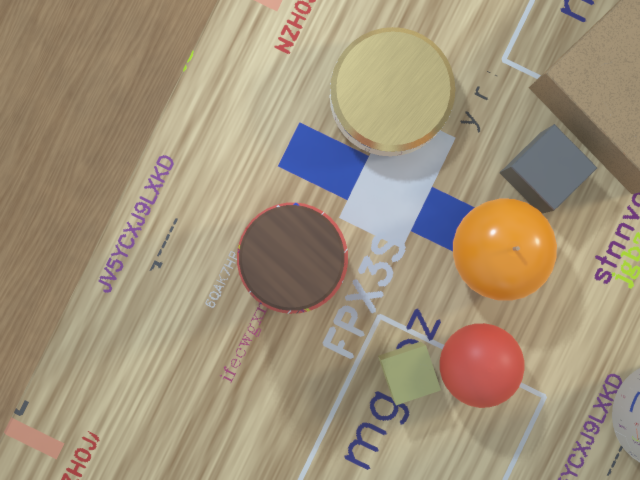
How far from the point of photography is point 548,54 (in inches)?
26.40

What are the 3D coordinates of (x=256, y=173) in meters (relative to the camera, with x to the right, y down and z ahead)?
(-0.045, -0.047, 0.667)

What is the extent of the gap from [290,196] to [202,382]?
5.72 inches

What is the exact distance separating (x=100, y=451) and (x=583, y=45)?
43.1 cm

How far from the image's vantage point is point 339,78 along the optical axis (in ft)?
2.081

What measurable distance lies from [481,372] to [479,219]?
9.9cm

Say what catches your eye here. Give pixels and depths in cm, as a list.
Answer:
- jar (292, 258): 55.6 cm
- can (391, 91): 63.4 cm

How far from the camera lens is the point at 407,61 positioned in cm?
63.5

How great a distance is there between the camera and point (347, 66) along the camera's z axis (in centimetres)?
63.5

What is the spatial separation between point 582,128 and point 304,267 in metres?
0.228

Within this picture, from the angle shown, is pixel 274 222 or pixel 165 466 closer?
pixel 274 222

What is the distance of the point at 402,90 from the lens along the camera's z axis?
63.4cm

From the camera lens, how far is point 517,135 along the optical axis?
0.669 metres

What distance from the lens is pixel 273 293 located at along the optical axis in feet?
1.822

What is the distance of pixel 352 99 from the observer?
2.080 feet

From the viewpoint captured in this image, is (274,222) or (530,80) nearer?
(274,222)

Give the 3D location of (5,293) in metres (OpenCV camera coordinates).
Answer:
(-0.539, 0.092, 1.611)
